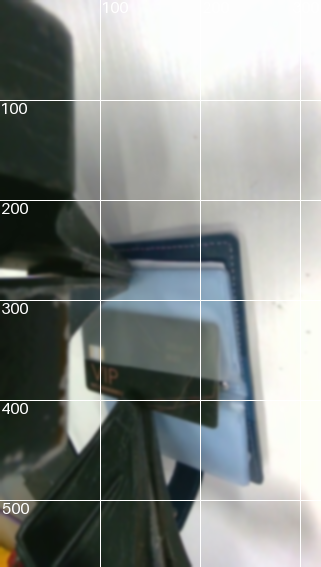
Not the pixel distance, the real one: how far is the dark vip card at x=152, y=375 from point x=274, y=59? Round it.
14cm
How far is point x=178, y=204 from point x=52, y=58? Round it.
10cm
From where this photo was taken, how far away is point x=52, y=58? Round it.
3cm
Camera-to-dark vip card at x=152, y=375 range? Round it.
16cm
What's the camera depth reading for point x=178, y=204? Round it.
13cm
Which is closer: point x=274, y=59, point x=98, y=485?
Point x=274, y=59
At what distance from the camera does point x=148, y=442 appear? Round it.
16cm
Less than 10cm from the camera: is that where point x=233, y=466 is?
No
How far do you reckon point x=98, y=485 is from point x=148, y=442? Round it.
3cm
